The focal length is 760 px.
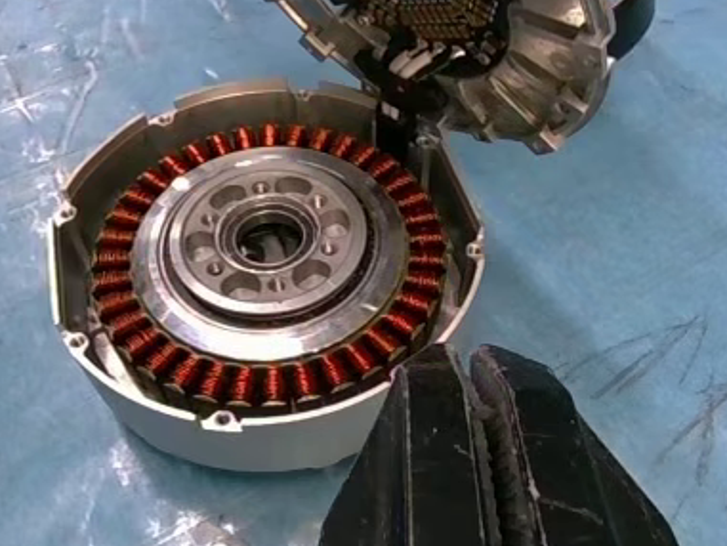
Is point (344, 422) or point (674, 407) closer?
point (344, 422)

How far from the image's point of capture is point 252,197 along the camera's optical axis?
0.167 meters

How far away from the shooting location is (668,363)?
18.0 centimetres

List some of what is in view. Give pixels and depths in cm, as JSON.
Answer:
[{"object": "motor housing", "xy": [266, 287], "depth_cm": 15.5}]

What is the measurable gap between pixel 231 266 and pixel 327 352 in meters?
0.027

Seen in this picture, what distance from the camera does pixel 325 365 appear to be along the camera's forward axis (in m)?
0.149

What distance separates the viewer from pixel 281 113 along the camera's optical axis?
18.8cm

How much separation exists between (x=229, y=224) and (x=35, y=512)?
0.073m

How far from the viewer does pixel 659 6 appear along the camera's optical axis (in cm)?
26.3

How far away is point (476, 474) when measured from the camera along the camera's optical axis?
0.069 metres

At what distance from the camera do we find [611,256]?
19.9 cm

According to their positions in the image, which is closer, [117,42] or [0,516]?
[0,516]

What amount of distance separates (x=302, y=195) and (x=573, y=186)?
0.085 meters

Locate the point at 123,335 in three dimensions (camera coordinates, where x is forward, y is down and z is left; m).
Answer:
(0.153, 0.013, 0.048)

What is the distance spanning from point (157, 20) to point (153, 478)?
0.159 meters

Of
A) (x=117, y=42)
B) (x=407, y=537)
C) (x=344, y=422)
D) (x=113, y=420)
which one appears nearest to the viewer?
(x=407, y=537)

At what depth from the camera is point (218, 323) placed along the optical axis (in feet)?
0.497

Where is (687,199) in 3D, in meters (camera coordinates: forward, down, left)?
(0.212, -0.021, -0.091)
